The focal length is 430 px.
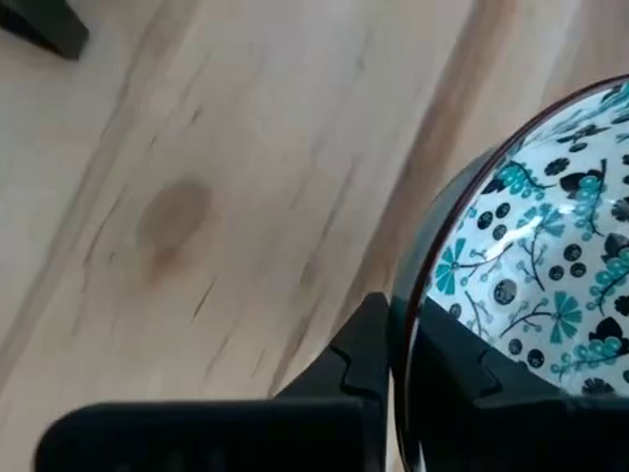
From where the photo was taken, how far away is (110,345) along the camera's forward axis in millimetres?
133

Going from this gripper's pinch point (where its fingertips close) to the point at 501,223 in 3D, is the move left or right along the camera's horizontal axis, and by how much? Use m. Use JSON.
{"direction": "right", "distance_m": 0.035}

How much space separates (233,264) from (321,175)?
4.1 centimetres

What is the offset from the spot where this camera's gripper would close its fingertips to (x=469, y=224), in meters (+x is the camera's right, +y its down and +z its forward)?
(0.023, -0.023, 0.012)

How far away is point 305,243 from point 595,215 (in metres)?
0.093

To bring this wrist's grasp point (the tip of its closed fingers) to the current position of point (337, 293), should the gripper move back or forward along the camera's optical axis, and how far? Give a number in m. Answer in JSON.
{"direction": "forward", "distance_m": 0.038}

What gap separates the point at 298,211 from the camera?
5.61 inches

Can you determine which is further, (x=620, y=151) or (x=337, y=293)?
(x=337, y=293)

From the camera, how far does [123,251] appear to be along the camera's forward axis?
133 mm

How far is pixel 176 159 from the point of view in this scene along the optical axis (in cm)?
13.5

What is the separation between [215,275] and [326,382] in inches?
3.28

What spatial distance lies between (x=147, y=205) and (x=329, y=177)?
2.24 inches

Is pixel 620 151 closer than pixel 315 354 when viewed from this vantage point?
Yes

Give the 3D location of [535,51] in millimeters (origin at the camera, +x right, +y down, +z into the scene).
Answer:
(85, -71, 157)

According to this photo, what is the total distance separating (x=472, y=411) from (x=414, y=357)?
26mm

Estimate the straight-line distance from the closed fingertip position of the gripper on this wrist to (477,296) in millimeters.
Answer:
35

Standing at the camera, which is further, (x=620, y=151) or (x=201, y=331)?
(x=201, y=331)

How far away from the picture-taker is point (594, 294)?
0.422 feet

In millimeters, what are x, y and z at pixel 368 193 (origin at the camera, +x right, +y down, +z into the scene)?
(19, -15, 147)

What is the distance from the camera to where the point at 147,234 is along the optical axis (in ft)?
0.441

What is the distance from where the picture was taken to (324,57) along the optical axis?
0.142 m

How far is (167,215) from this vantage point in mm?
135

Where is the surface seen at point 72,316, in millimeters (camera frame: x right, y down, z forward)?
(-70, 24, 131)

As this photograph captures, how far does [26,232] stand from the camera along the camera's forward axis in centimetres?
12.9

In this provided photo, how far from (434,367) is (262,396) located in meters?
0.086
